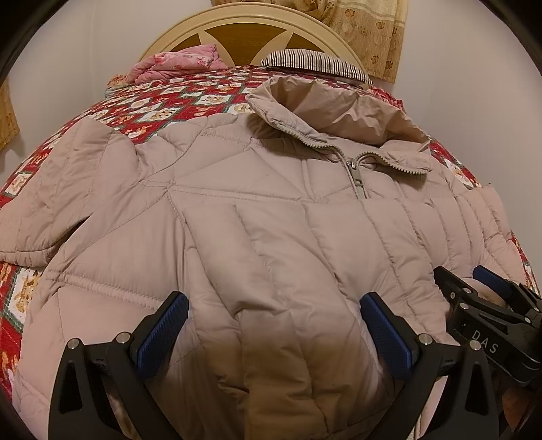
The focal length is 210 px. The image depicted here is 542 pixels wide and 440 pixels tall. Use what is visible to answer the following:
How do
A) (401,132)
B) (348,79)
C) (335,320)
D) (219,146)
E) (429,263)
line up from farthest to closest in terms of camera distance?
1. (348,79)
2. (401,132)
3. (219,146)
4. (429,263)
5. (335,320)

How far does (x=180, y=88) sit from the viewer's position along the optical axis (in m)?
0.483

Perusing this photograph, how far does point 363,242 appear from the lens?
0.360 ft

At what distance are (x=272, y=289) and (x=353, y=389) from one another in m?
0.056

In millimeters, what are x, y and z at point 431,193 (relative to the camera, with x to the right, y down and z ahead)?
(172, -42, 175)

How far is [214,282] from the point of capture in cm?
9.2

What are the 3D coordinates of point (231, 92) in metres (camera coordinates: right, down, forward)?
(-0.104, -0.346, 0.421)

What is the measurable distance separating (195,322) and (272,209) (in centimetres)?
7.4

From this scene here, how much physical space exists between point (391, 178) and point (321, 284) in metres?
0.156

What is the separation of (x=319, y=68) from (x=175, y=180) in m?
1.134

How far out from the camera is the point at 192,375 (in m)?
0.067

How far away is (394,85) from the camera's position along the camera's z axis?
1110 mm

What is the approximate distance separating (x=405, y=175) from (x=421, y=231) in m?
0.096

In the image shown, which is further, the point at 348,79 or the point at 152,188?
the point at 348,79

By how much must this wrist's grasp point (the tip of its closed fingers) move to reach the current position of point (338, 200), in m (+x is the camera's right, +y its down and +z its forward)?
(0.046, -0.057, 0.010)

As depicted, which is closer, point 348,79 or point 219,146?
point 219,146

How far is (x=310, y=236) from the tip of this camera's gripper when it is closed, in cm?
4.3

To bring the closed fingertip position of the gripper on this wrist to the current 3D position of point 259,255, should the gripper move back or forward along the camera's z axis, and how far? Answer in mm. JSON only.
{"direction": "back", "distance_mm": 31}

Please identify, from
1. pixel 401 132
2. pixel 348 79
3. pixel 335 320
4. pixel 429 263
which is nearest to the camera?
pixel 335 320

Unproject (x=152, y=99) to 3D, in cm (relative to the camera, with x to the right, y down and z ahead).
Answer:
(-34.1, -37.4, 41.9)

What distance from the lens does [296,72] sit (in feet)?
2.815

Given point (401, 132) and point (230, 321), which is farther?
point (401, 132)

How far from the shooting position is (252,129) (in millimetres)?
203

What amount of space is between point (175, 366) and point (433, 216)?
0.204 meters

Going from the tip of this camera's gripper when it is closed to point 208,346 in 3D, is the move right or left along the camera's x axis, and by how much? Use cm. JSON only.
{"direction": "left", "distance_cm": 2.8}

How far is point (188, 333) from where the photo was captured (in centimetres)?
8.2

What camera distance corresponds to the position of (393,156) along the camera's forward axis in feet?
0.586
